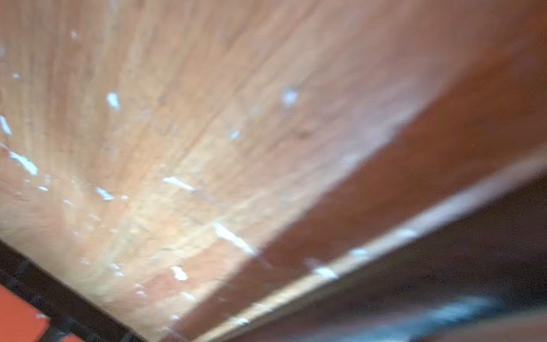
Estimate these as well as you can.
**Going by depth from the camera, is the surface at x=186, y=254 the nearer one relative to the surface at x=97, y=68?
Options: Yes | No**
No

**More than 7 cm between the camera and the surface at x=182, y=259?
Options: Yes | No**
Yes

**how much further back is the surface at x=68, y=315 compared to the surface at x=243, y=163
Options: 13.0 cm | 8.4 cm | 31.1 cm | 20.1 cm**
20.1 cm

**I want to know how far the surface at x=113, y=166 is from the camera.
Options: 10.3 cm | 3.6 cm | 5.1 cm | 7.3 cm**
10.3 cm

